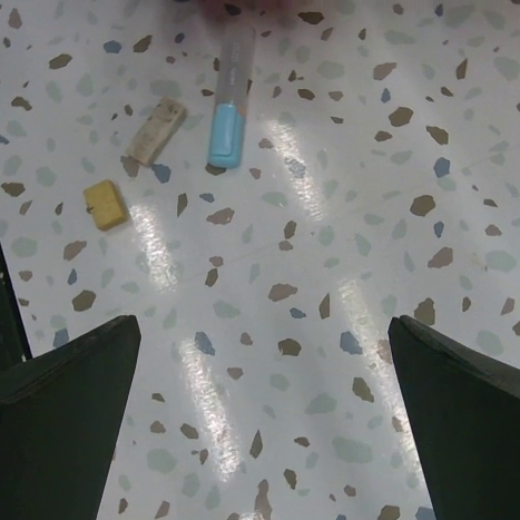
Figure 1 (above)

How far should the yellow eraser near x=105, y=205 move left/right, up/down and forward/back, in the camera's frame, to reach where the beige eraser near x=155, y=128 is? Right 4 centimeters, then up 6 centimeters, then forward 1 centimeter.
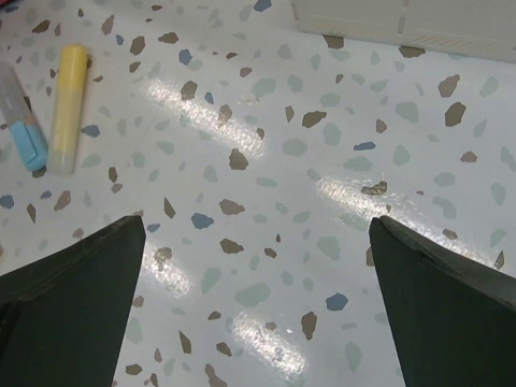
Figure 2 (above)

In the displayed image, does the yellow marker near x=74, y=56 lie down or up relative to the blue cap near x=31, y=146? Up.
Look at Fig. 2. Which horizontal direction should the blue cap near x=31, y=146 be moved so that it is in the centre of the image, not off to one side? Right.
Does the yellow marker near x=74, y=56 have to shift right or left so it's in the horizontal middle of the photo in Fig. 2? Right.
